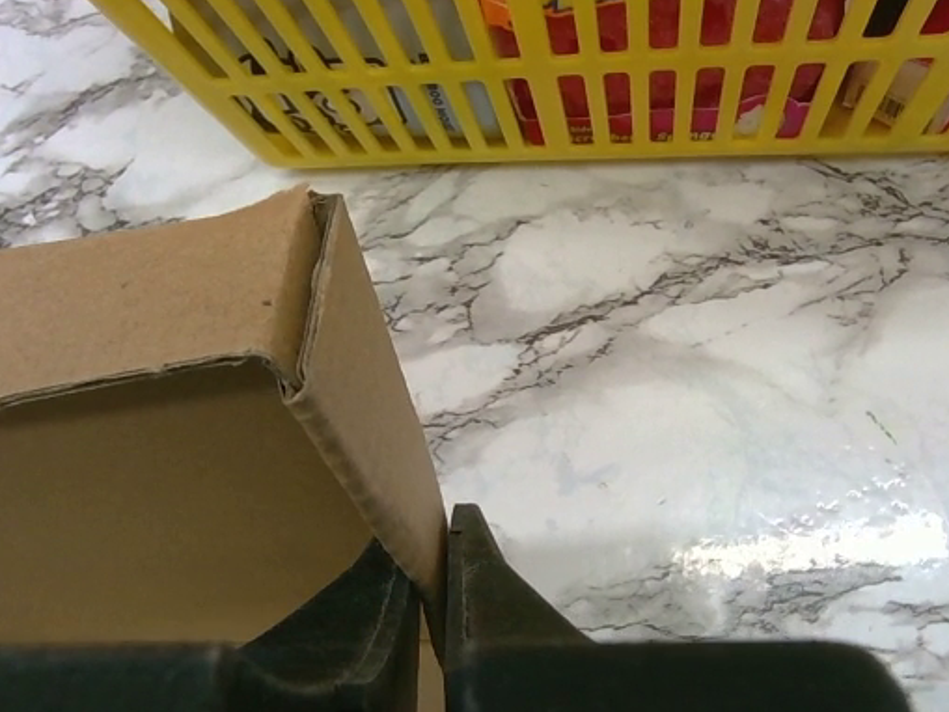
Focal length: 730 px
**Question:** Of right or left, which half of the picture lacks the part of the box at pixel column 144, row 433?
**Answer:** right

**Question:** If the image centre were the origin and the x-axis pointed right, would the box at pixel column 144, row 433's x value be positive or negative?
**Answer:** negative

